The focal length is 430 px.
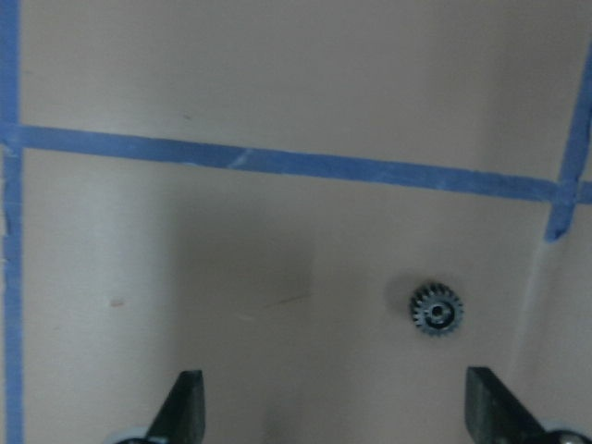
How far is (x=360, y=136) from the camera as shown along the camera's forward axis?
0.598ft

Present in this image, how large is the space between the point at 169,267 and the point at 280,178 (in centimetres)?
6.6

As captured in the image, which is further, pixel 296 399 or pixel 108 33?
pixel 296 399

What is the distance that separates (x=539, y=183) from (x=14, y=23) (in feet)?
0.765

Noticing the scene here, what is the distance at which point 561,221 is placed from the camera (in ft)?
0.603

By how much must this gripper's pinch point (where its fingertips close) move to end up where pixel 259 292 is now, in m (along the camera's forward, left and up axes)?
(0.037, 0.030, 0.026)

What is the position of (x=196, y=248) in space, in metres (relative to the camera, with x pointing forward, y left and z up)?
(0.195, 0.046, -0.011)

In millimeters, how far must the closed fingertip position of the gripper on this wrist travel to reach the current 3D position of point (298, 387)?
51

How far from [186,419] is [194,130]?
11.5 centimetres

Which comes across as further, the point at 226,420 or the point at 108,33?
the point at 226,420

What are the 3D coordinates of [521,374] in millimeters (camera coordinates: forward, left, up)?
(198, -103, -70)

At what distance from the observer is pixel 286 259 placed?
0.194 metres

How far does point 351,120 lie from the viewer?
181mm

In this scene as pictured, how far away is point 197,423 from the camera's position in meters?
0.137

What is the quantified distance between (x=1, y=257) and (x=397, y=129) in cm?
19.1

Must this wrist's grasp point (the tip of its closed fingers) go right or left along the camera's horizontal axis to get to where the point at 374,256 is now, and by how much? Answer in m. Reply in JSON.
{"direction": "right", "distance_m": 0.021}

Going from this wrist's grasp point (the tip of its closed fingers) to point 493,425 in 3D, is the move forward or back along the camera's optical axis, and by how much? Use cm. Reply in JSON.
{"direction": "back", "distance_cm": 3.7}

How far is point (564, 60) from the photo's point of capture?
0.172 metres

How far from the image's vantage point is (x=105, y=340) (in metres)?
0.206

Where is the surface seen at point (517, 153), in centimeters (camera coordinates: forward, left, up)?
(18.0, -9.2, 3.0)

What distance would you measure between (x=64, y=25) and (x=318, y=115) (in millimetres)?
114

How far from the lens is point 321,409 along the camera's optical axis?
0.678 feet

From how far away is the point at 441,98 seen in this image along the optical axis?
6.99 inches

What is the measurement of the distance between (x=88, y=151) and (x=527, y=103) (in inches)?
7.42

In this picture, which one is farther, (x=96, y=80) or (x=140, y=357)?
(x=140, y=357)
